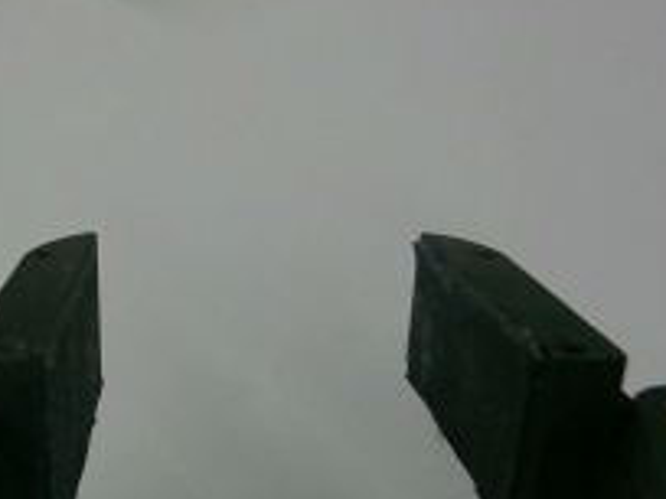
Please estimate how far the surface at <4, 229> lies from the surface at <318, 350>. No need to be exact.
Around 102 millimetres.
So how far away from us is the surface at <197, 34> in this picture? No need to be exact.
Around 265 millimetres.
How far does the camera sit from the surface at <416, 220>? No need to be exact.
Around 208 millimetres.
